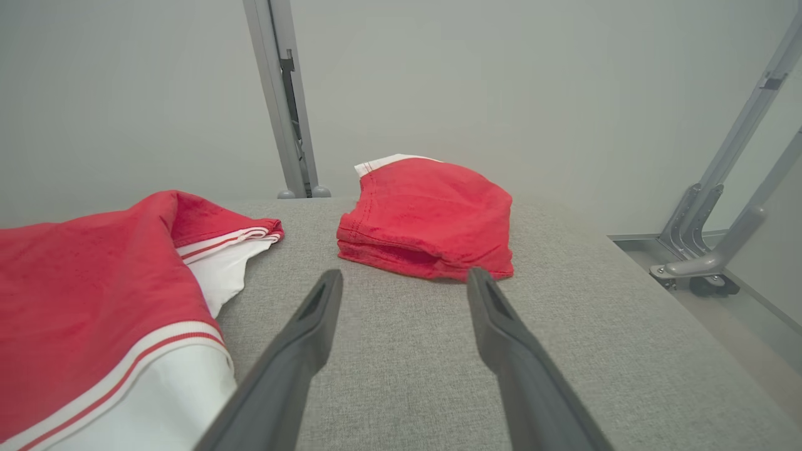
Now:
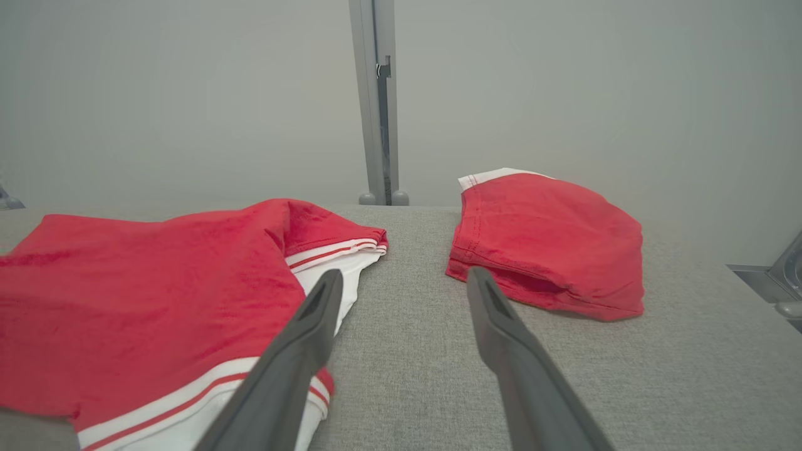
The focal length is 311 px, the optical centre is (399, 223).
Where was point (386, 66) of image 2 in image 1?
[288, 60]
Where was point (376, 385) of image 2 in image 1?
[251, 367]
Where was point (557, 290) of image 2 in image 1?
[433, 259]
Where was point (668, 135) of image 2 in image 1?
[558, 123]
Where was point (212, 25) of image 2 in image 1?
[94, 18]
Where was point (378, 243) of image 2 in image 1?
[270, 231]
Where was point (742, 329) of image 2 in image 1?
[598, 279]
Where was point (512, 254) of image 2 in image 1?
[393, 230]
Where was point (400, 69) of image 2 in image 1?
[303, 64]
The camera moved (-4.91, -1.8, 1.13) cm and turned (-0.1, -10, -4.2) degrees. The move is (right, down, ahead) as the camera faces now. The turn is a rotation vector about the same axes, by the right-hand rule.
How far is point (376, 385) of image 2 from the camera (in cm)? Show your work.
In image 1: (251, 367)
Lens distortion: small
Corrected for the turn = (251, 367) rotated by (0.1, 10, 4.2) degrees = (304, 348)
Disparity in x = 304 − 376 = -72 px
Pixels from centre = 304 − 399 = -95 px
Depth = (focal length × move right − pixels from centre × move ahead) / disparity = (311 × (-4.91) − (-95) × 1.13) / (-72) = (-1527.01 − (-107.35)) / (-72) = -1419.66 / (-72) = 19.7 cm
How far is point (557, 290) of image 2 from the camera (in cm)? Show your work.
In image 1: (433, 259)
Lens distortion: small
Corrected for the turn = (433, 259) rotated by (0.1, 10, 4.2) degrees = (487, 264)
Disparity in x = 487 − 557 = -70 px
Pixels from centre = 487 − 399 = 88 px
Depth = (focal length × move right − pixels from centre × move ahead) / disparity = (311 × (-4.91) − 88 × 1.13) / (-70) = (-1527.01 − 99.44) / (-70) = -1626.45 / (-70) = 23.2 cm
